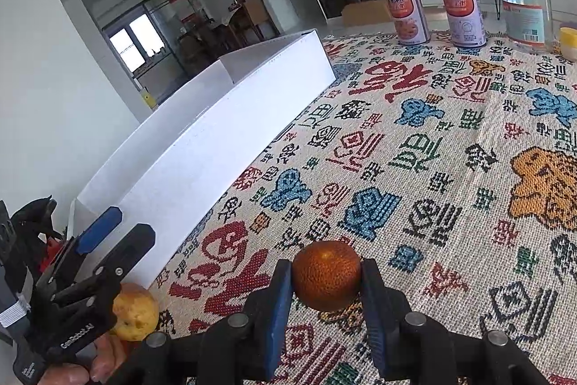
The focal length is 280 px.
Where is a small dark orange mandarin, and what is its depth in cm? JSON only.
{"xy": [326, 269], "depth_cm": 11.0}
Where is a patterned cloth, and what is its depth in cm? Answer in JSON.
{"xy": [508, 188], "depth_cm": 19.1}
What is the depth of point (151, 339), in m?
0.062
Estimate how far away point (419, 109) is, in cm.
30.8
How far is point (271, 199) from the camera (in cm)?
29.8
